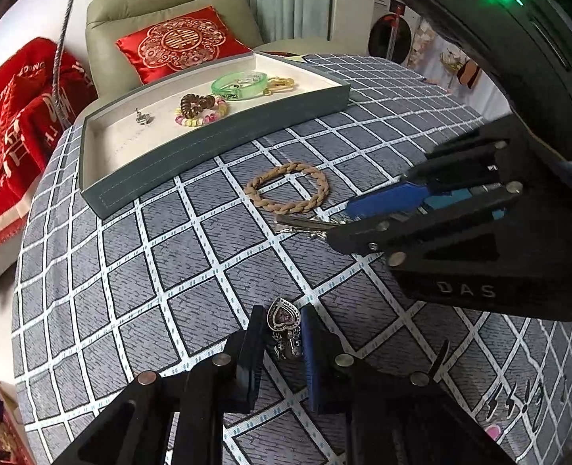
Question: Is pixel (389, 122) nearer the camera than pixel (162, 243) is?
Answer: no

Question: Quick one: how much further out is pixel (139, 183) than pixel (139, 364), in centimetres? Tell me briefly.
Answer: By about 6.3 cm.

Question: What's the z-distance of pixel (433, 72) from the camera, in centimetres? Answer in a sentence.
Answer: It's roughly 151.2 cm from the lens.

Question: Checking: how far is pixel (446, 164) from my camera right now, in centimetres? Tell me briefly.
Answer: Maybe 10.8 cm.

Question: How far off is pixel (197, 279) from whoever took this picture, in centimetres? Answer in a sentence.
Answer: Its depth is about 13.8 cm.

